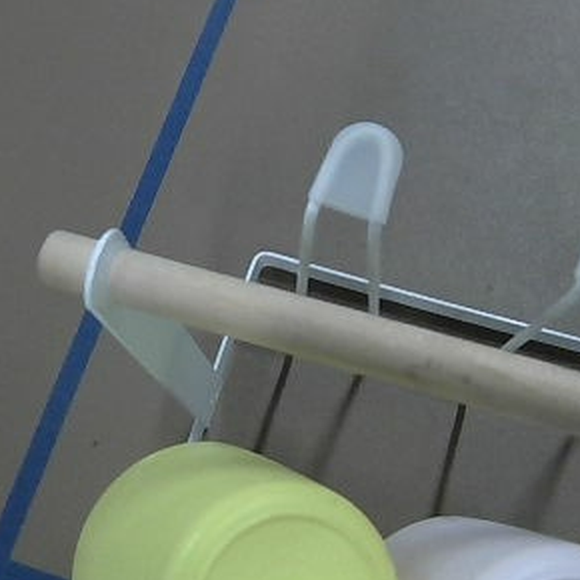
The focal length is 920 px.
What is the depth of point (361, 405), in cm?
36.8
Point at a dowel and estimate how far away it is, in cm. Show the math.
Pixel: (455, 371)
Edges: (521, 416), (536, 360)
Size in the image = sqrt((536 - 521)^2 + (416 - 360)^2) = 58 px
Real size ≈ 1.2 cm
Depth = focal length * real size / size in the image = 920 * 1.2 / 58 = 19.0 cm
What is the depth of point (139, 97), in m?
0.43
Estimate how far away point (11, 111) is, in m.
0.43
